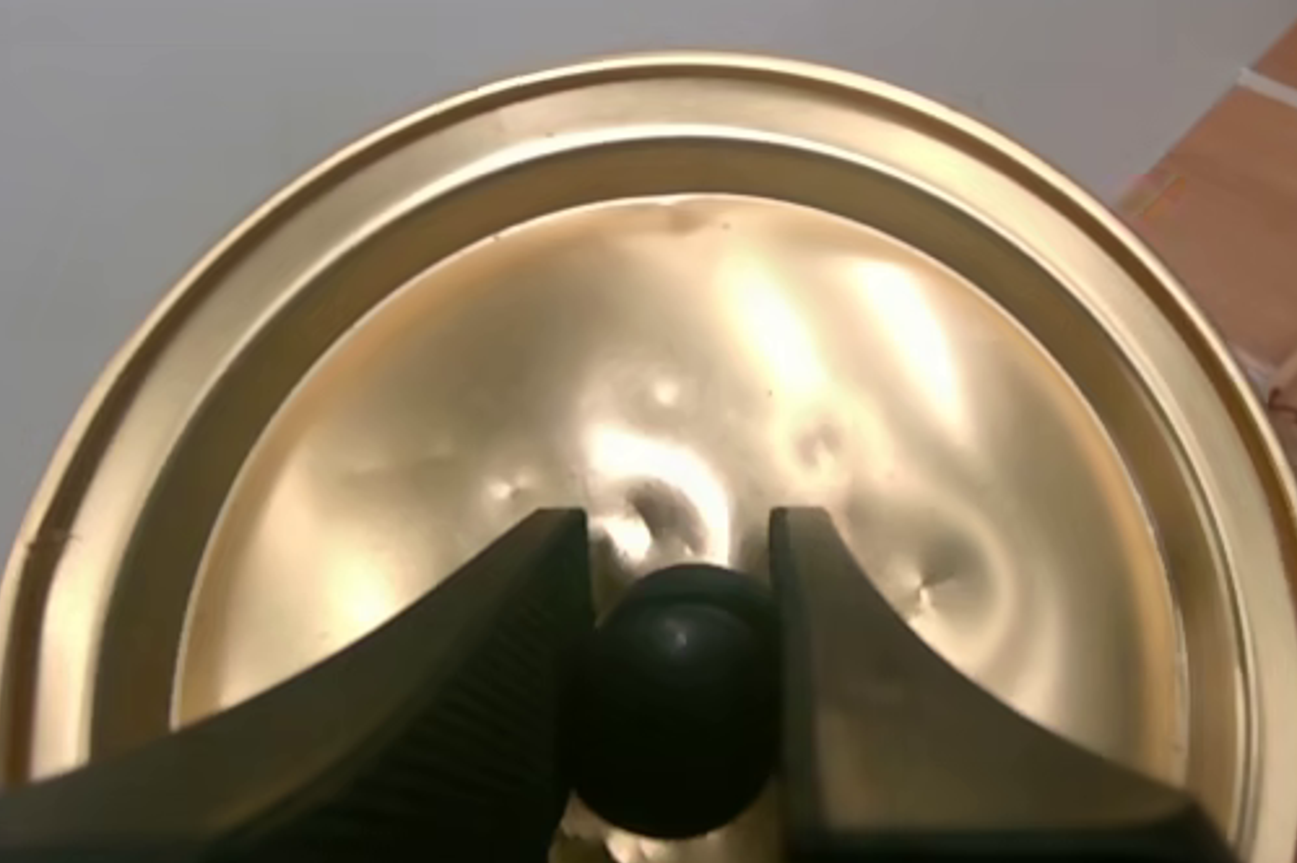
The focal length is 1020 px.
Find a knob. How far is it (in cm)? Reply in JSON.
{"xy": [679, 703], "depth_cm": 11.1}
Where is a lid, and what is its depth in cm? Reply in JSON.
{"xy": [978, 458], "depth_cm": 14.2}
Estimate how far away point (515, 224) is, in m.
0.148
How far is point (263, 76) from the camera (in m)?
0.296
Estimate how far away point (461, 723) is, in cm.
8.4
